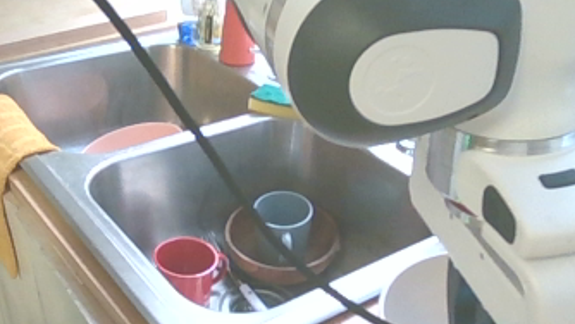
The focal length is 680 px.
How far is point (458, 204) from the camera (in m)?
0.412
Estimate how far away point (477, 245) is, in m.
0.423
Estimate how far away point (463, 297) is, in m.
0.493
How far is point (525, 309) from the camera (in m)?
0.374
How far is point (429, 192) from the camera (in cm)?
49.0
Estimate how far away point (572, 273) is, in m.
0.347
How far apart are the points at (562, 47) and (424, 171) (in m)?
0.175
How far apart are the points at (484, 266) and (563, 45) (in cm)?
14.4
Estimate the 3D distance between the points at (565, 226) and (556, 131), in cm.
5.5
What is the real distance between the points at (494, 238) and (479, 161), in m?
0.045
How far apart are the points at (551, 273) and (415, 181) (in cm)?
18.0
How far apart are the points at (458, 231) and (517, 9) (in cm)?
17.7
